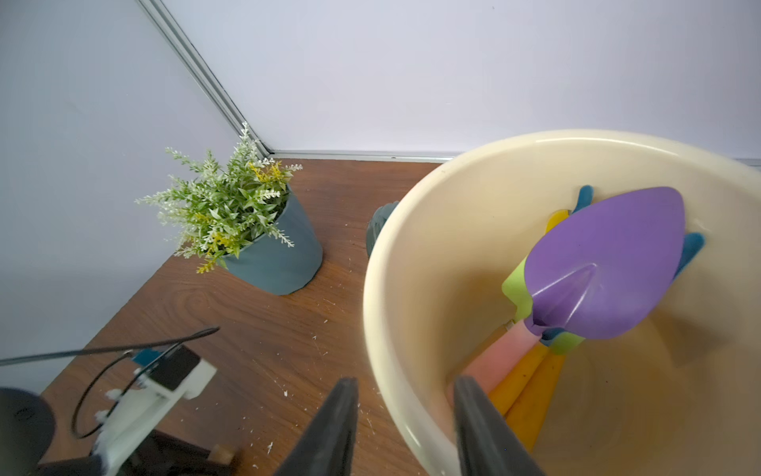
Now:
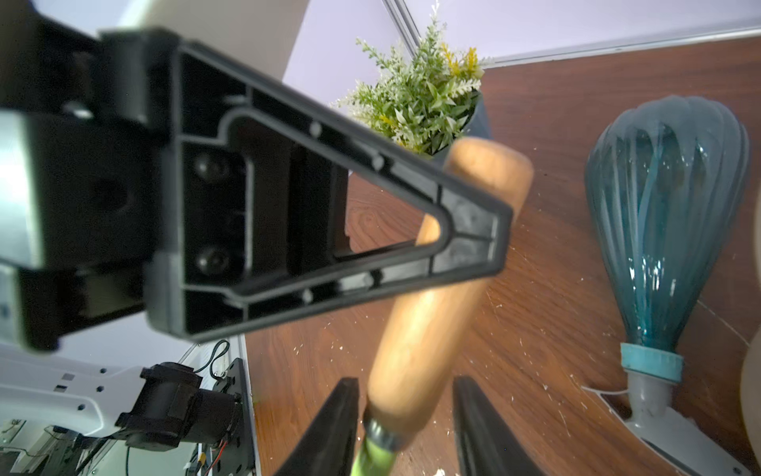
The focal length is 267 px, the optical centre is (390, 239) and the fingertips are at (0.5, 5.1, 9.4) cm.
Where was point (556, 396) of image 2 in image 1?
[365, 408]
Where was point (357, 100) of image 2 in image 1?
[170, 198]
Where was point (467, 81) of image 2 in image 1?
[272, 190]
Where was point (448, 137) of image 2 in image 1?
[263, 227]
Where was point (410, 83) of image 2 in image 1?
[225, 185]
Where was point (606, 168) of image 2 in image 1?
[370, 242]
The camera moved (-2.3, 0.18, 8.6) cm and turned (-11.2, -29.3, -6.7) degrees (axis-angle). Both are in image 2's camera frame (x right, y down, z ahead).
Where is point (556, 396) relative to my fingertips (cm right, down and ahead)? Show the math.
Match in image 1: (365, 408)
Lens distortion: small
With the camera's turn undone = (365, 408) rotated by (11.2, 29.3, 6.7) degrees = (487, 354)
Parallax in x = 487 - 556 = -69 px
Pixels from centre = 487 - 390 = 97 px
Depth = (focal length * move right - pixels from centre * move ahead) / parallax = (267 * (-2.3) - 97 * 8.6) / (-69) = (-614.1 - 834.2) / (-69) = -1448.3 / (-69) = 21.0 cm
Right of the camera: about 13.0 cm
Down from the camera: about 11.5 cm
Offset = (right, down, depth) - fingertips = (13.0, 11.5, 21.0) - (0.5, 5.1, 9.4) = (12.5, 6.4, 11.6) cm
Would closing now pinch that exact spot? no
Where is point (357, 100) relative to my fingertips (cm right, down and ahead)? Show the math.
Match in image 1: (170, 198)
Lens distortion: small, but non-square pixels can throw off triangulation
Estimated depth: about 26.4 cm
Right of the camera: about -3.2 cm
Down from the camera: about -12.8 cm
Offset = (right, down, depth) - fingertips = (-3.2, -12.8, 26.4) - (0.5, 5.1, 9.4) = (-3.7, -17.9, 17.0) cm
Would closing now pinch that exact spot? no
